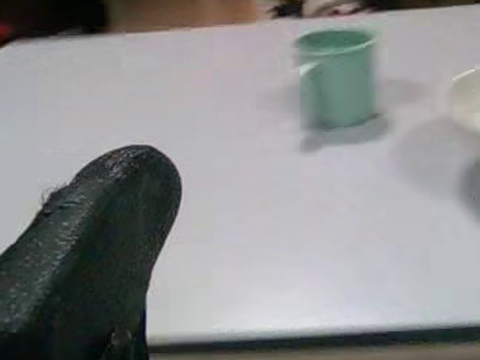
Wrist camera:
I'd like to know the width of the mug.
A. 3.0 centimetres
B. 6.3 centimetres
B.
